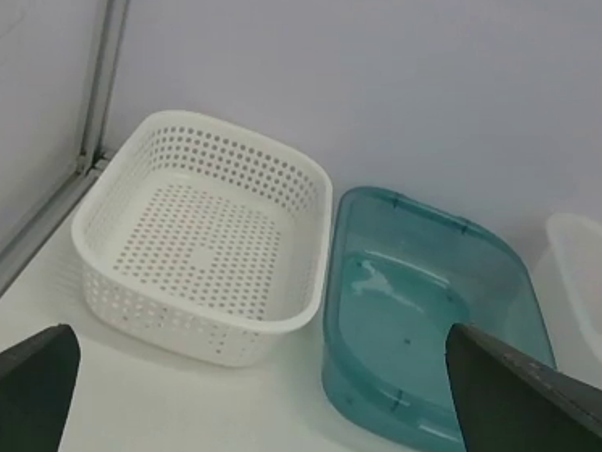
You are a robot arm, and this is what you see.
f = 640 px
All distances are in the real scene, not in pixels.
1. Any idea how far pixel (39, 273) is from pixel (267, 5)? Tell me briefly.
Roughly 399 mm in a straight line.
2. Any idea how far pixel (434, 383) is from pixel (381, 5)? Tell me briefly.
Roughly 426 mm in a straight line.
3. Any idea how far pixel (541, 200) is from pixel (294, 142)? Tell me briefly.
Roughly 328 mm in a straight line.
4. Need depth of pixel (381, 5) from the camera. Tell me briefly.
Maybe 737 mm.
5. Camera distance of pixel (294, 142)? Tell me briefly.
840 mm, roughly.
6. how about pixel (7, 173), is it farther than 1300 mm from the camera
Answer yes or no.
no
